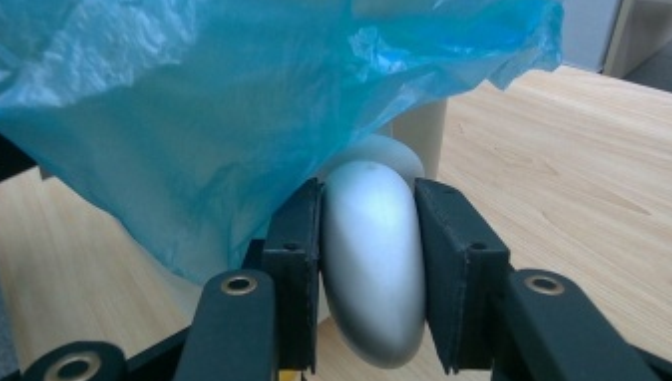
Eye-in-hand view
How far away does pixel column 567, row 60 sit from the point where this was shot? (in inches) 60.2 in.
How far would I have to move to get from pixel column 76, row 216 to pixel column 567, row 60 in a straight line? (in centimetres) 161.9 cm.
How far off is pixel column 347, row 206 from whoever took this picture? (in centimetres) 8.9 cm.
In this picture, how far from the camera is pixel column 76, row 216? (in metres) 0.410 m.
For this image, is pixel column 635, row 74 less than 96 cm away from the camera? No.
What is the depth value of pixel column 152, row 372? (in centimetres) 6.3 cm.
